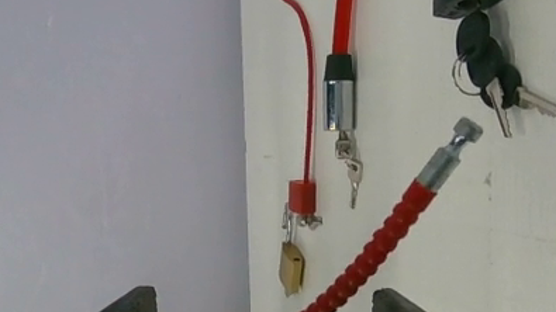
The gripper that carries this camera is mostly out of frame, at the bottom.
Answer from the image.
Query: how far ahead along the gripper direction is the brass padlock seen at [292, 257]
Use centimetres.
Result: 27.5 centimetres
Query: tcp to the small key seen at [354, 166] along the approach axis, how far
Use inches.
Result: 9.7 inches
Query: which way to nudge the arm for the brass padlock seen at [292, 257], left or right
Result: right
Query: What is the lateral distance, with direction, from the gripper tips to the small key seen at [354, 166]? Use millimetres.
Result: 70 millimetres right
